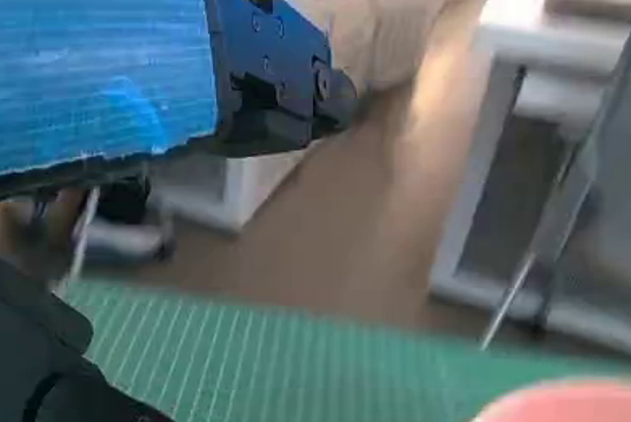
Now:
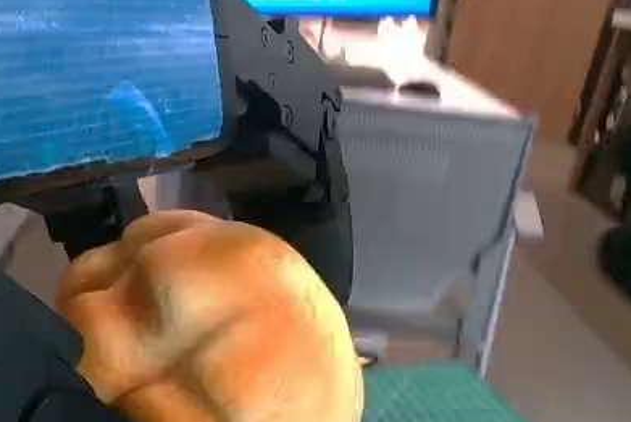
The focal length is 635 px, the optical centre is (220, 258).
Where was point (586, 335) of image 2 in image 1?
out of view
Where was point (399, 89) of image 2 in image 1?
out of view
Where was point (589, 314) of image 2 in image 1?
out of view
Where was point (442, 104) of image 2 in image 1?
out of view
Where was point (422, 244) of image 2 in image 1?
out of view
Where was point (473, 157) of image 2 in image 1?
out of view
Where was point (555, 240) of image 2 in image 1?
out of view
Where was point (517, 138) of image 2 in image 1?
out of view
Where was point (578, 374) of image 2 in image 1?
out of view
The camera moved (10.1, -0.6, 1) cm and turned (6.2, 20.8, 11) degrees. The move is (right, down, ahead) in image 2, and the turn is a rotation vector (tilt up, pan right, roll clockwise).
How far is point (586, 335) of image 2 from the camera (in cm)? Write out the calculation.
In image 1: out of view, so can't triangulate
Estimated depth ~ 194.4 cm
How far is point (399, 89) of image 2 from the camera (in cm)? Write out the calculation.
In image 1: out of view, so can't triangulate
Estimated depth ~ 102.3 cm
